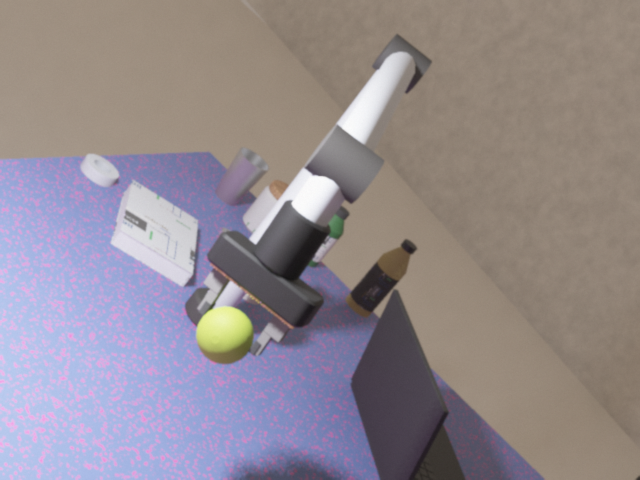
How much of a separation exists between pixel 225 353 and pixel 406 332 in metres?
0.504

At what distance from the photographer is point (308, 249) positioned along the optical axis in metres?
1.273

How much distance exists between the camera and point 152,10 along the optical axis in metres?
5.618

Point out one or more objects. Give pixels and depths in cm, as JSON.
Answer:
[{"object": "bottle", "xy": [380, 279], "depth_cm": 213.7}, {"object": "cup", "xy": [241, 176], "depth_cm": 214.7}]

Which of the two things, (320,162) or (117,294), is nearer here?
(320,162)

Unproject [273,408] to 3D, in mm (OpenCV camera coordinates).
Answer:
(-69, 249, 1673)

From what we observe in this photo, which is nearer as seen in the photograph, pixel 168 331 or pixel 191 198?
pixel 168 331

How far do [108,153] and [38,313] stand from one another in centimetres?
251.9

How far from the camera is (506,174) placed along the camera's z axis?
18.874 feet

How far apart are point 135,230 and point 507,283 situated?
408.1 centimetres

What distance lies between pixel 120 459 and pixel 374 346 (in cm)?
60.1

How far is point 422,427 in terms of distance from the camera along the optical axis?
161.5cm

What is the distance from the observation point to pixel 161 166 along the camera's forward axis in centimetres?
211.7

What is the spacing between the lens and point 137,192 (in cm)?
188.6

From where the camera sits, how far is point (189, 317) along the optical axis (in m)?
1.718

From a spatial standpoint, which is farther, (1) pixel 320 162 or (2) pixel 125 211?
(2) pixel 125 211

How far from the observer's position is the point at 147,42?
517.1 centimetres

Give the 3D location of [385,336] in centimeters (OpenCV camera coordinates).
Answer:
(10.5, 15.4, 180.8)
